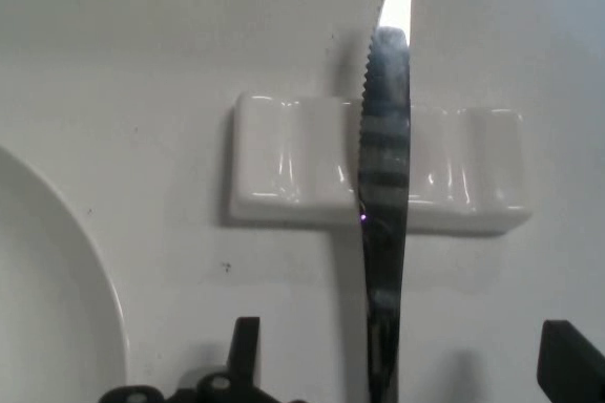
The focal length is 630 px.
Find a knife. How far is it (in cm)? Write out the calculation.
Pixel: (386, 202)
Edges: (363, 233), (406, 235)
Size in the image = sqrt((406 - 363)^2 + (235 - 233)^2) = 43 px
True size ≈ 1.5 cm
Distance = focal length * true size / size in the image = 630 * 1.5 / 43 = 22.0 cm
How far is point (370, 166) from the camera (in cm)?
21.9
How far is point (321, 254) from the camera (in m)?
0.23
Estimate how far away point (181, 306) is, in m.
0.23
